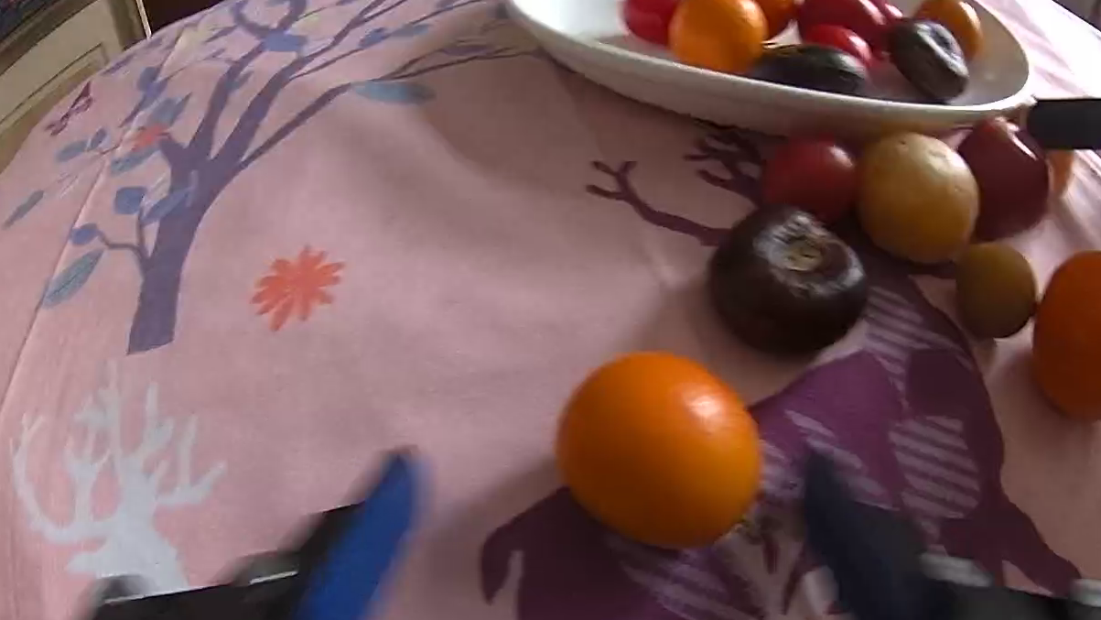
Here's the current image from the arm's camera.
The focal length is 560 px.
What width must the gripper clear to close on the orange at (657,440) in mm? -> 39
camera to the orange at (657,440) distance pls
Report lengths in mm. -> 95
